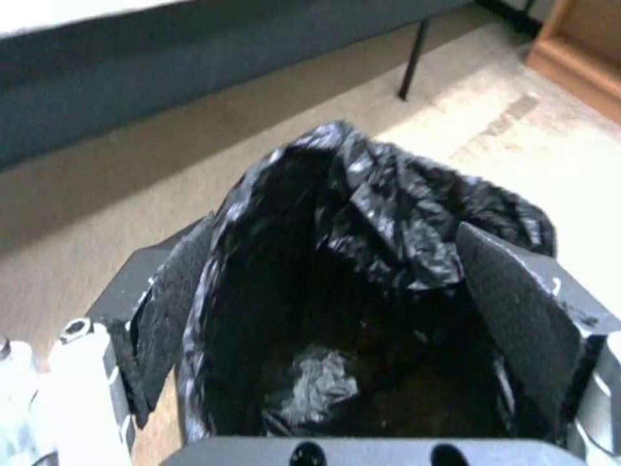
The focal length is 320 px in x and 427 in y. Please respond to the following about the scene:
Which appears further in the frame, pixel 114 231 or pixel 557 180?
pixel 557 180

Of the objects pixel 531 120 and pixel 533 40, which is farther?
pixel 533 40

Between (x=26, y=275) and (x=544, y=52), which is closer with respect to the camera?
(x=26, y=275)

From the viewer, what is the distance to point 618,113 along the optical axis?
41.47 inches

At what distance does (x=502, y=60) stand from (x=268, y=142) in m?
0.95

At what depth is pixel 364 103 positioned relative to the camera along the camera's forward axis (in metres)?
0.80

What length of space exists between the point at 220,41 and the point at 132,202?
0.29 metres

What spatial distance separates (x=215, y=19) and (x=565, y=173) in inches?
35.68

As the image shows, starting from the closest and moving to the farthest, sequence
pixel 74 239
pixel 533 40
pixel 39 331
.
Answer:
1. pixel 39 331
2. pixel 74 239
3. pixel 533 40

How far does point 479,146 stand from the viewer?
806 millimetres

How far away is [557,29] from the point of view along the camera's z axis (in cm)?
121.8

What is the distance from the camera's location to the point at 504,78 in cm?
104.3

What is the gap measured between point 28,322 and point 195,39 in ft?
1.21

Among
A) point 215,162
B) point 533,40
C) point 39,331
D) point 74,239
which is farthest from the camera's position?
point 533,40

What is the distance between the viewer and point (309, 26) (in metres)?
0.47

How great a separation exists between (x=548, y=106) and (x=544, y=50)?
27.5cm

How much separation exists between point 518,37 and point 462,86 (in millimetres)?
552

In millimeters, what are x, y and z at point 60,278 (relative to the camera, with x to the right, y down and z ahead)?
(-371, 51, 465)

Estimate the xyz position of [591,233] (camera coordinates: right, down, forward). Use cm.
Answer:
(64.4, 0.0, 71.4)

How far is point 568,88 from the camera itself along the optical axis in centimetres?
112.7

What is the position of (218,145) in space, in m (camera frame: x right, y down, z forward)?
(-0.180, -0.130, 0.624)

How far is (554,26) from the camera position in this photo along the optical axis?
1.19 metres

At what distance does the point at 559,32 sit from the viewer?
123.4 cm
